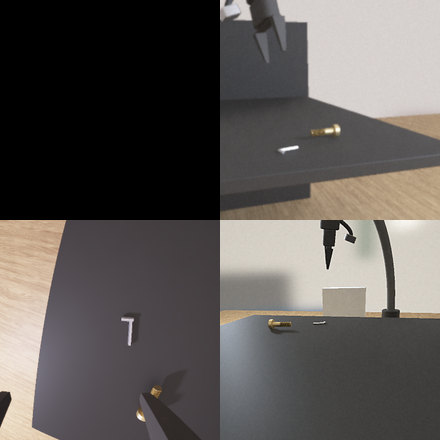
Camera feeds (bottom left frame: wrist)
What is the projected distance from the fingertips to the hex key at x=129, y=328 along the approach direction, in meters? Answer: 0.214 m
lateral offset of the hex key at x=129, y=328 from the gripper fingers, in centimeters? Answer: 8.4 cm to the right
